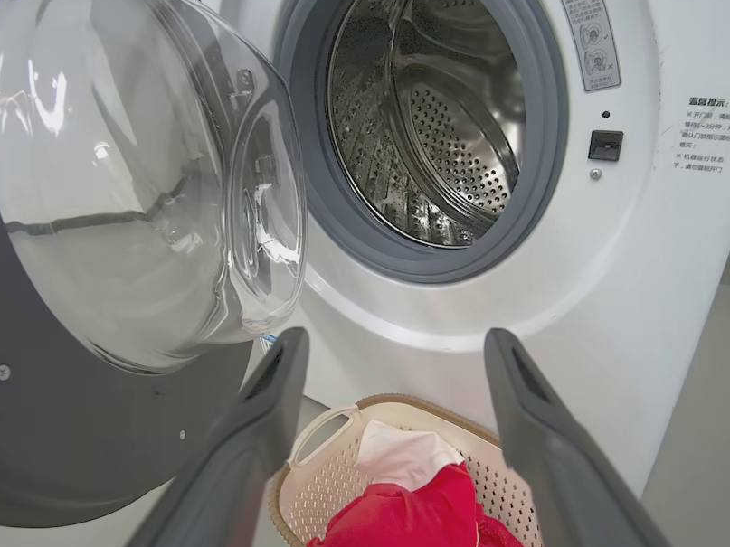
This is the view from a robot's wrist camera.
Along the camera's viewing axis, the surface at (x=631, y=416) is 0.390 m out.
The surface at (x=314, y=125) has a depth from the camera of 0.543 m.
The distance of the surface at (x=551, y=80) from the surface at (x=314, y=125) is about 0.301 m.
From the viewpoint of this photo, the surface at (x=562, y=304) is 0.393 m away.
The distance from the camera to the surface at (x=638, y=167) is 0.315 m.
